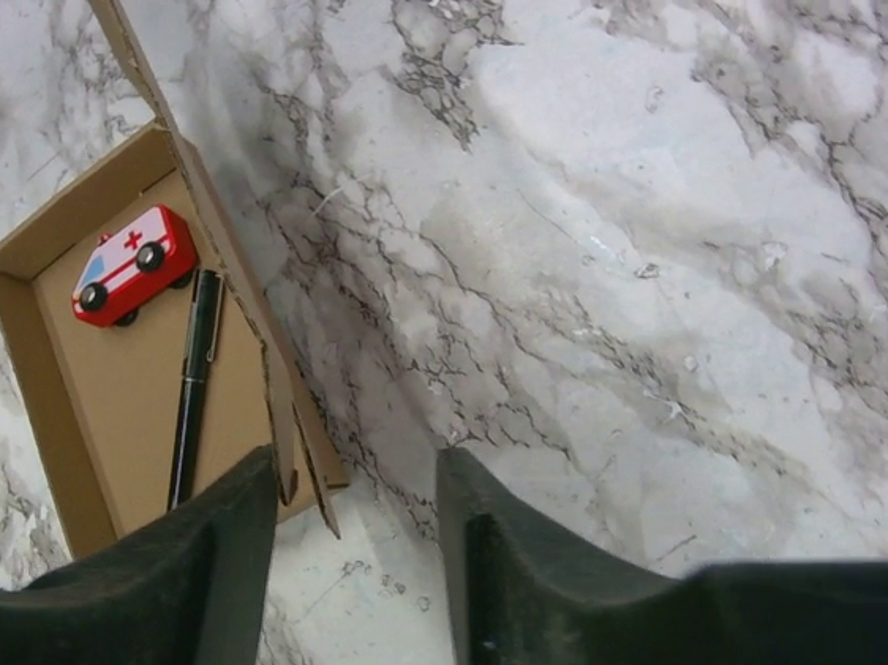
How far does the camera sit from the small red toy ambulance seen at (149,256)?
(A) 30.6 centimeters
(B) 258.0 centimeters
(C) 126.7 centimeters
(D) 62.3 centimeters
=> (A) 30.6 centimeters
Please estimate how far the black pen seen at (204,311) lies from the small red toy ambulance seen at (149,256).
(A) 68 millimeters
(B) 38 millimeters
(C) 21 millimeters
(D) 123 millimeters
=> (B) 38 millimeters
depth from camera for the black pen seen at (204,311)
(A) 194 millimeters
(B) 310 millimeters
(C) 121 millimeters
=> (B) 310 millimeters
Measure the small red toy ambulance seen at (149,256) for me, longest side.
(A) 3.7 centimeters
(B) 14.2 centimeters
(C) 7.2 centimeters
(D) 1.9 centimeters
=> (C) 7.2 centimeters
